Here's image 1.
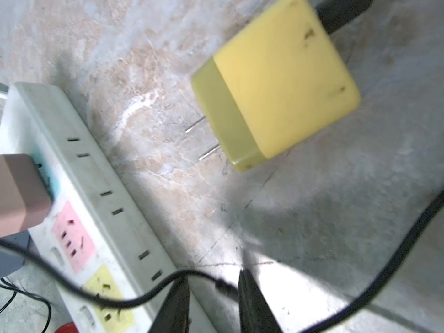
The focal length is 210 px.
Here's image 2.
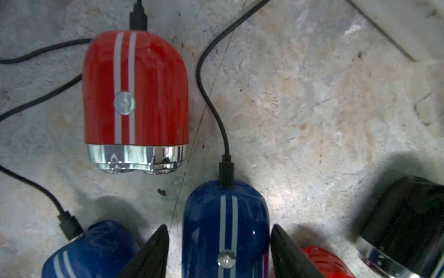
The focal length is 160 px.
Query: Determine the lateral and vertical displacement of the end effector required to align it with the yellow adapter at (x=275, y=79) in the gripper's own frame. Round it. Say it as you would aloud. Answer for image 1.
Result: right: two centimetres, up: eight centimetres
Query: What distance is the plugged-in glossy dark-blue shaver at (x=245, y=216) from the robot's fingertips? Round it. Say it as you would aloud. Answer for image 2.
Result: two centimetres
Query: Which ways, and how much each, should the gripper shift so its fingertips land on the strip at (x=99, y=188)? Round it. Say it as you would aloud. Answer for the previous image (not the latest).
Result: left: seven centimetres, up: two centimetres, forward: five centimetres
